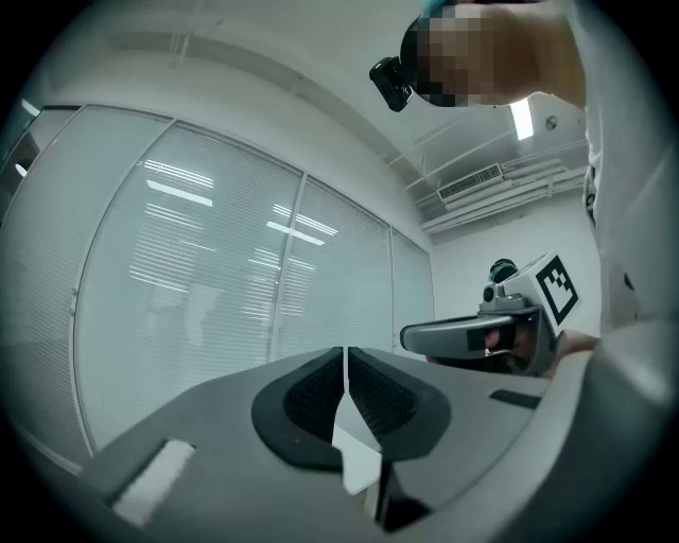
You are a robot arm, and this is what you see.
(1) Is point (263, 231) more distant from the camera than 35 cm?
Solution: yes
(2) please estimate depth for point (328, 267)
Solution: 111.5 cm
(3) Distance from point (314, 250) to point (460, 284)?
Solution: 212.0 cm
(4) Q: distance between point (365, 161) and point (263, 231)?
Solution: 159.7 cm
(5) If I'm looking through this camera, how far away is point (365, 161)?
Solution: 174.0 cm
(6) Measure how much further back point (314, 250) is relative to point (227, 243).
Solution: 33.9 cm
